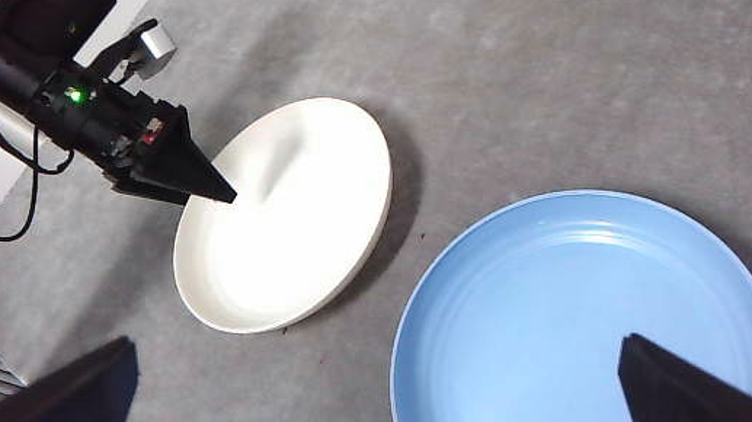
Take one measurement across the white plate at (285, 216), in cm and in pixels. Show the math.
Real span ≈ 19.8 cm
Edges: (216, 330), (355, 105)
Apparent span = √((355 − 216)² + (330 − 105)²) = 264 px
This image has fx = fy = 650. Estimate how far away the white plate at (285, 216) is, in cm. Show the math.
Depth = focal length × real span ÷ apparent span = 650 × 19.8 ÷ 264 = 48.8 cm
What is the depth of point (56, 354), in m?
0.59
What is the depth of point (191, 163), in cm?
49.2
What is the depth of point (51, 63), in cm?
43.2
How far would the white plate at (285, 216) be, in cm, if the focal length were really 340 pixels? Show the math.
Depth = focal length × real span ÷ apparent span = 340 × 19.8 ÷ 264 = 25.5 cm
